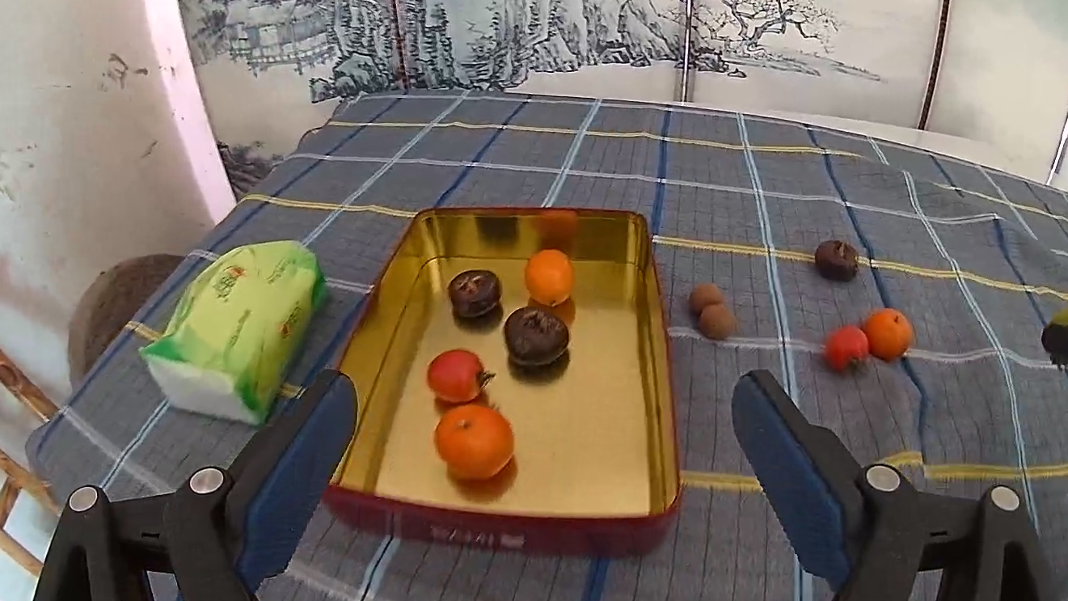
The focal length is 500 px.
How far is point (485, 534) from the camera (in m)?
0.192
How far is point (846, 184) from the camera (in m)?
0.495
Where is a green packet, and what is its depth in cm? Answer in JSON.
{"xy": [231, 338], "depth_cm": 25.7}
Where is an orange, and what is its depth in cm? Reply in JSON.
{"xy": [474, 437], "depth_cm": 23.1}
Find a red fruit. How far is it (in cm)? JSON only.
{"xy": [456, 374], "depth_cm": 27.3}
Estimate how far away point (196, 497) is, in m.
0.058
